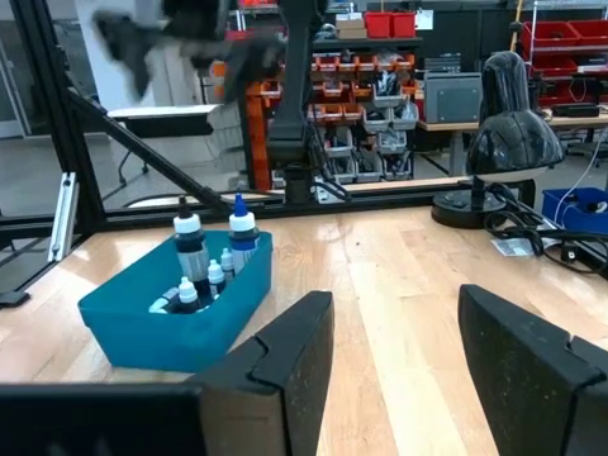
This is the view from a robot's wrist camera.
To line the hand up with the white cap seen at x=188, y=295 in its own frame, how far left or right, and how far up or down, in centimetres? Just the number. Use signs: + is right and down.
(-18.3, 15.0)
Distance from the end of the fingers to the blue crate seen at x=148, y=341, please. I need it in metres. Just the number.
0.317
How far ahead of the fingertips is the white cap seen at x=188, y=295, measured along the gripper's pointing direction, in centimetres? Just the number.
26.6
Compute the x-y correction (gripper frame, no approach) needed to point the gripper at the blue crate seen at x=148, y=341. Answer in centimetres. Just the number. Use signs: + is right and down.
(-19.1, 15.7)
